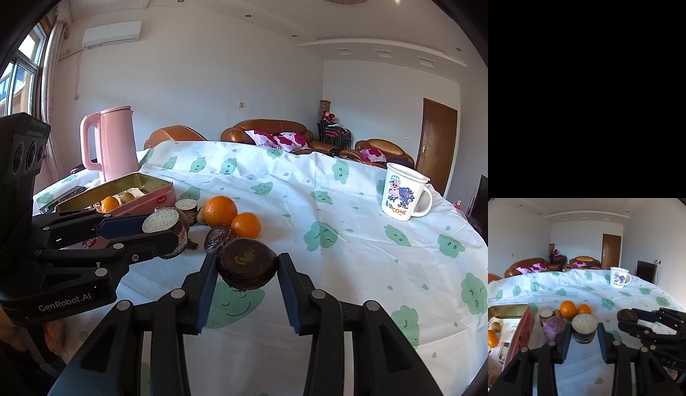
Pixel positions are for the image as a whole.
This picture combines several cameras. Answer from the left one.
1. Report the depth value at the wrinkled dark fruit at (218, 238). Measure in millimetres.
It's roughly 194 mm from the lens.
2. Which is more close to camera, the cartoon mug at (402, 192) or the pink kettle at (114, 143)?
The cartoon mug is closest.
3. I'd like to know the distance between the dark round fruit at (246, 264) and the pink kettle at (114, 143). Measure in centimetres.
They're about 52.8 cm apart.
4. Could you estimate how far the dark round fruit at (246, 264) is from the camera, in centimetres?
Approximately 10.6 cm.
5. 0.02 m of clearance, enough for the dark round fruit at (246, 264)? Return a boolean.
false
